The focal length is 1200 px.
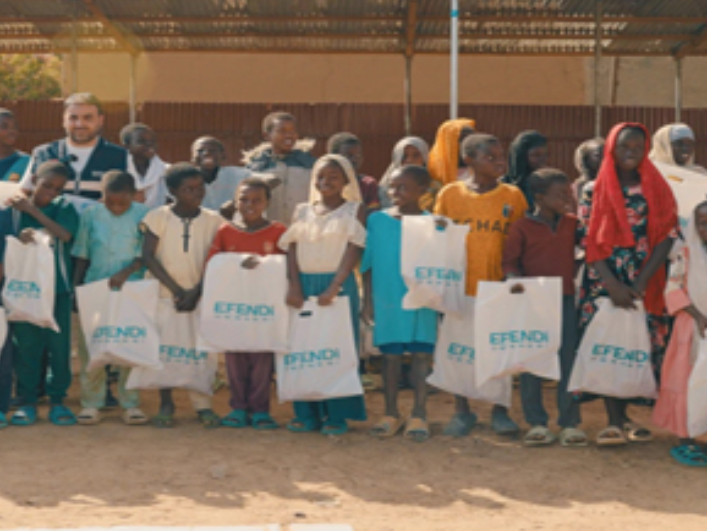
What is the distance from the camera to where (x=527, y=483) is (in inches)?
227

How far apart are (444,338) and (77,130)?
2450 millimetres

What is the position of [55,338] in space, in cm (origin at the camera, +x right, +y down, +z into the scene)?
(-169, 42, 670)

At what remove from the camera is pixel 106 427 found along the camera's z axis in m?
6.56

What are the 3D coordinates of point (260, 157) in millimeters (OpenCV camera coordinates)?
(-578, -671, 7463)

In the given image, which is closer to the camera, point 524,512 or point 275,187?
point 524,512

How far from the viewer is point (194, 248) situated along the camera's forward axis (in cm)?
649

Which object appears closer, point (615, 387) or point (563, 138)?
point (615, 387)

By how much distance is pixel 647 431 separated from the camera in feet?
22.0

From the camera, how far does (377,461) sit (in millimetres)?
6048

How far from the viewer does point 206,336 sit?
627cm

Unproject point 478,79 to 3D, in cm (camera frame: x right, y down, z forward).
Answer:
(167, -252, 1650)

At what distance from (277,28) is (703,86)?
36.9 ft

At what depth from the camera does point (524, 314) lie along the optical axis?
611cm

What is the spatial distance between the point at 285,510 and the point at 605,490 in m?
1.53

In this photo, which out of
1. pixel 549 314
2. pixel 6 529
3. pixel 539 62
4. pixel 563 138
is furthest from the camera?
pixel 539 62

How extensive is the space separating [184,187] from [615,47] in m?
6.91

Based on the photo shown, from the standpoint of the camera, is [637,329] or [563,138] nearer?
[637,329]

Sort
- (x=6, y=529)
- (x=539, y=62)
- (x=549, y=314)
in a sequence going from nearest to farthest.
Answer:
(x=6, y=529) < (x=549, y=314) < (x=539, y=62)

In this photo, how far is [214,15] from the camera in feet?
34.3

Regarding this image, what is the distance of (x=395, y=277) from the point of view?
252 inches

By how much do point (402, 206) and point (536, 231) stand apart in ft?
2.32

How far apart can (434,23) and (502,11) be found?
778mm
